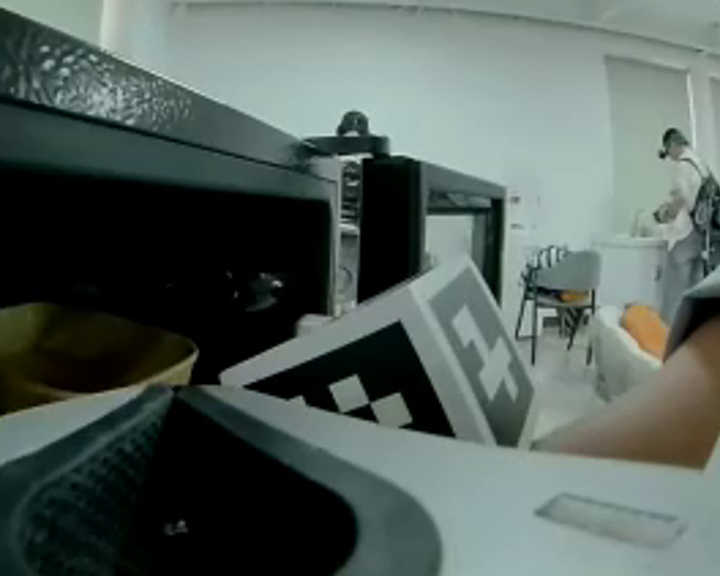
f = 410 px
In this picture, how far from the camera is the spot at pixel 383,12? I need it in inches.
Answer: 131.3 in
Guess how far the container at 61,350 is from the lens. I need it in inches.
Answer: 10.5 in
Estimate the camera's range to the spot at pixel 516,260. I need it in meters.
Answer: 4.020 m
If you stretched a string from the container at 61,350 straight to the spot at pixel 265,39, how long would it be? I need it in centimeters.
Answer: 358.8 cm
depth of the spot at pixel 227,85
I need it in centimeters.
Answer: 307.8 cm
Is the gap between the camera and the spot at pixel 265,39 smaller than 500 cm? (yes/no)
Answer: yes
